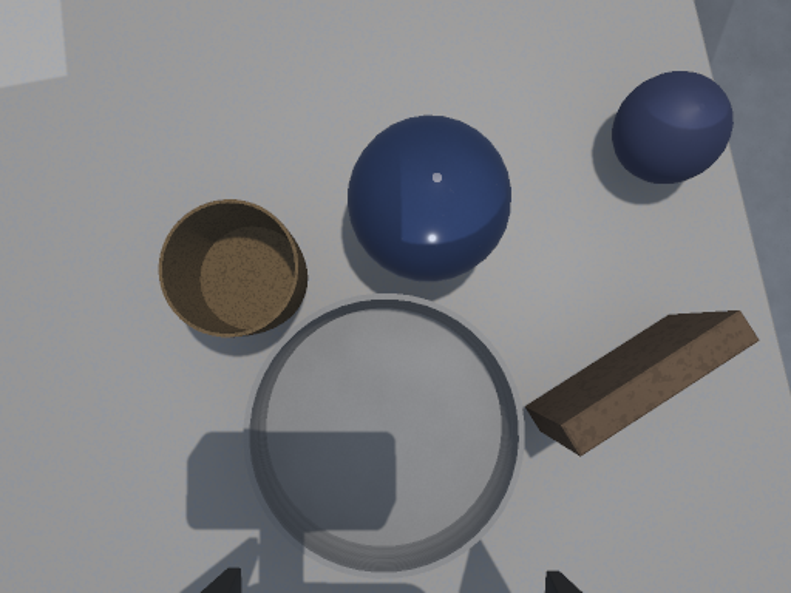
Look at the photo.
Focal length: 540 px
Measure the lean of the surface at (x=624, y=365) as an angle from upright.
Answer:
0°
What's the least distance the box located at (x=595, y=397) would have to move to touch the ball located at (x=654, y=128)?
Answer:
5 cm
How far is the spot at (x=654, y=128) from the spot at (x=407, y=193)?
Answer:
9 cm
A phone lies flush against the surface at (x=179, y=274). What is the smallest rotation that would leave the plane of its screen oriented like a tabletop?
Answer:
88°
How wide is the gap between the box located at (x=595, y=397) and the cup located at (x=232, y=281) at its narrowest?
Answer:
9 cm
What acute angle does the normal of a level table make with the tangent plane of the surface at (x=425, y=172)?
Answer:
81°
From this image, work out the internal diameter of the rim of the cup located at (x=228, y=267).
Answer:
4 cm
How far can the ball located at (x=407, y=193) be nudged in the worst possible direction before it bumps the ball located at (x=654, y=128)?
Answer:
5 cm
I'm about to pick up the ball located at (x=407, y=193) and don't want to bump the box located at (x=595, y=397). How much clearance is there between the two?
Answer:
6 cm
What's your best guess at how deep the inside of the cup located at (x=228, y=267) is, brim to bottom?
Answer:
3 cm
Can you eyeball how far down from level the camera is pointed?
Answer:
86°
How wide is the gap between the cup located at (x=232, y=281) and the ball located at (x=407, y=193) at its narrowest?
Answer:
2 cm
